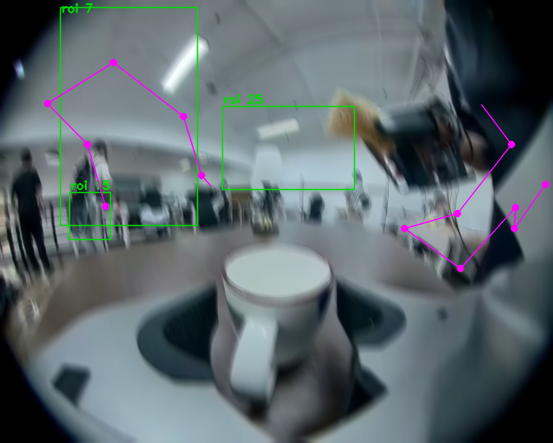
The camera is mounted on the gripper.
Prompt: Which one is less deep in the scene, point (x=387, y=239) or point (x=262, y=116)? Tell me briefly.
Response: point (x=387, y=239)

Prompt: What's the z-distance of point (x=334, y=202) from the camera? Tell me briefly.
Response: Around 13.1 ft.

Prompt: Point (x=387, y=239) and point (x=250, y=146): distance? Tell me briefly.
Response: approx 17.4 ft

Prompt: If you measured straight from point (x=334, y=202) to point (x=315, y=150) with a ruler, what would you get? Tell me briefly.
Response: Somewhere around 6.1 ft.

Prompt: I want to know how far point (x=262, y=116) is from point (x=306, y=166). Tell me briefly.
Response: approx 6.9 ft

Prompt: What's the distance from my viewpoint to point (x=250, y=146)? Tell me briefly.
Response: Maybe 15.2 ft.

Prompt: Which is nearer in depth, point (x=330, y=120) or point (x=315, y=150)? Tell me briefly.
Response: point (x=330, y=120)

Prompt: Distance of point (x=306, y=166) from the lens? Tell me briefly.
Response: I'd say 13.8 ft.

